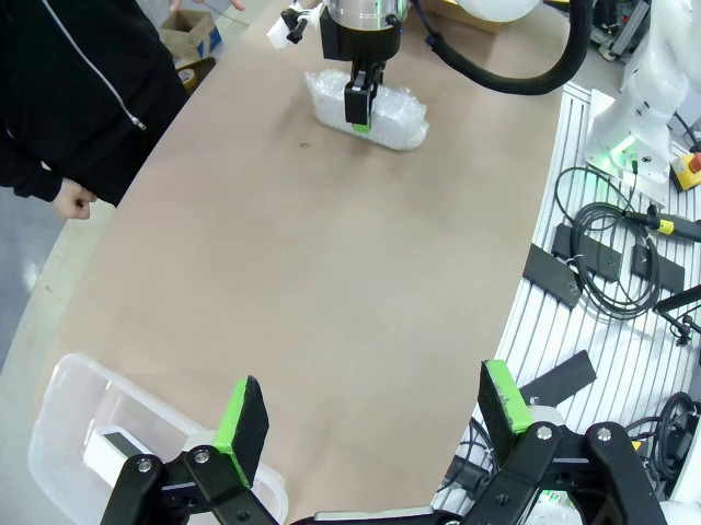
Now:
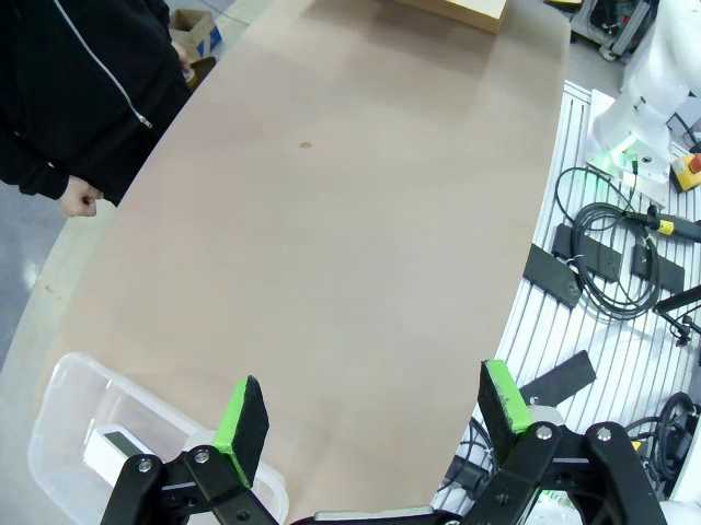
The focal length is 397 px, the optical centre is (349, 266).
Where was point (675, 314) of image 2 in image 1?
[675, 314]
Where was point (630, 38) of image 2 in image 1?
[629, 38]
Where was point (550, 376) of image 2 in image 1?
[550, 376]
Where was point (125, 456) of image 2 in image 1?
[125, 456]
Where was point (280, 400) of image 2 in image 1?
[280, 401]
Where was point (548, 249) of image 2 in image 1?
[547, 249]
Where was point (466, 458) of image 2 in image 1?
[466, 459]
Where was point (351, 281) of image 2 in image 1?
[350, 282]
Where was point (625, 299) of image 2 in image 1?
[626, 298]
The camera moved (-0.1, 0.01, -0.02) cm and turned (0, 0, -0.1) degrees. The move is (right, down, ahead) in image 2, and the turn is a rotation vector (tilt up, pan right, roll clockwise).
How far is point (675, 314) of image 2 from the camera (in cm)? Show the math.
Match in image 1: (675, 314)
Lens distortion: too large to triangulate
Depth by eye ≈ 61.5 cm
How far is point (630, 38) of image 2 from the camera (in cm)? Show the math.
Match in image 1: (629, 38)
Lens distortion: too large to triangulate
Depth by eye ≈ 152.3 cm
